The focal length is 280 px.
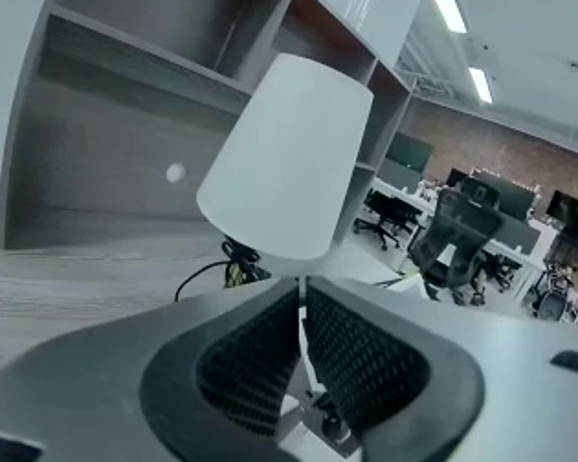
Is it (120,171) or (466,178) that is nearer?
(120,171)

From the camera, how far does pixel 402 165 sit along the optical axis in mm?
2815

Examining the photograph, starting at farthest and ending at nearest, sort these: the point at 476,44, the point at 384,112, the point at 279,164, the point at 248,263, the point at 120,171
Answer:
1. the point at 476,44
2. the point at 384,112
3. the point at 120,171
4. the point at 248,263
5. the point at 279,164

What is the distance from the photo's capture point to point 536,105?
10.660 feet

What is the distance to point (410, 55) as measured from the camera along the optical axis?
3.44m

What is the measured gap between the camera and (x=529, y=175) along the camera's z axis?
12.990 feet

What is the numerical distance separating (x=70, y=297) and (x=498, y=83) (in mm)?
5170

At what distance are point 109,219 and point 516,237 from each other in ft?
9.09

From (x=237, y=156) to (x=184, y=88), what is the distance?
333 millimetres

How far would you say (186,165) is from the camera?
576 mm

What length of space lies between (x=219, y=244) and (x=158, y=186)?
18.4cm

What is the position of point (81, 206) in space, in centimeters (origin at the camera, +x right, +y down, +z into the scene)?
(-39.7, -2.6, 47.1)

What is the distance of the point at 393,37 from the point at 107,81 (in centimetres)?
88.6

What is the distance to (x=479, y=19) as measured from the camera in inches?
80.16

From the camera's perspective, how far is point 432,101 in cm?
452.8

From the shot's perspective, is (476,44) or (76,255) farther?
(476,44)

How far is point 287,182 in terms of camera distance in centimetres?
23.9

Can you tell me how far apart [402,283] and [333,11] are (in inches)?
19.34

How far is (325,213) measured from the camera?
10.47 inches

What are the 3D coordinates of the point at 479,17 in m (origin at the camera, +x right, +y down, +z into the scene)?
(2.121, -2.181, 2.007)

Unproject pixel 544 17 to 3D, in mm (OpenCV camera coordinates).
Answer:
(2446, -1807, 1473)

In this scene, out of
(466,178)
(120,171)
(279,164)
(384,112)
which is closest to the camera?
(279,164)

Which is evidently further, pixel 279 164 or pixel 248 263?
pixel 248 263
